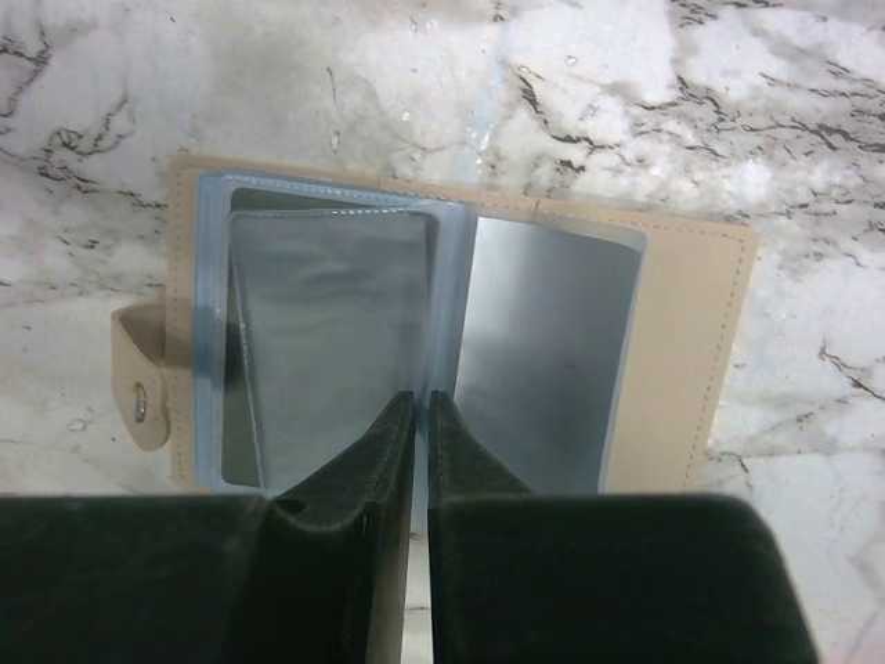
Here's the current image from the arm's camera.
[request] How far laterally do the gripper fingers have to travel to be aligned with the tan cover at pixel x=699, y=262? Use a full sentence.
[reply] The left-right offset of the tan cover with respect to the end effector is 0.074 m right.
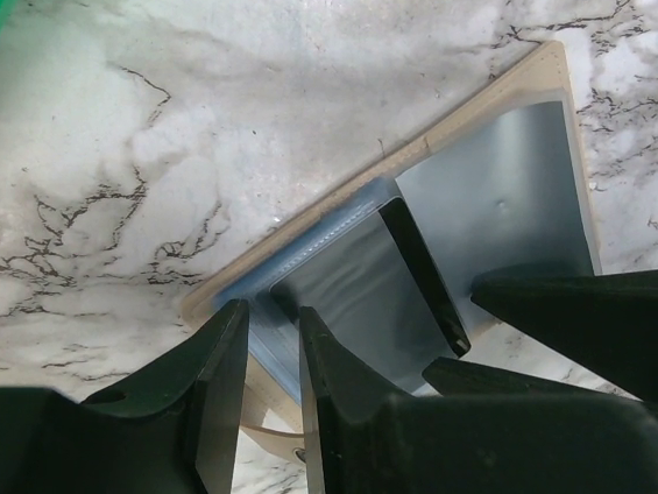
[request] How far laterally do the gripper fingers have to travel to be aligned with the tan cover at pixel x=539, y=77? Use a full sentence.
[reply] The left-right offset of the tan cover with respect to the end effector is 0.096 m right.
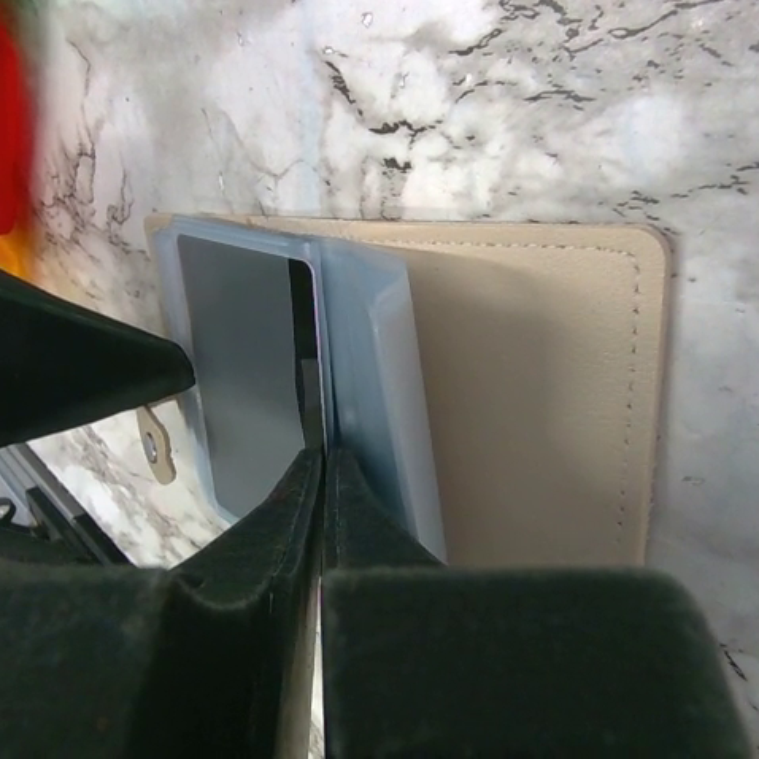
[request] How far laterally do the gripper fingers have to travel to be aligned with the tan cover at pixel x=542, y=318? Use a full sentence.
[reply] The left-right offset of the tan cover with respect to the end effector is 0.037 m right.
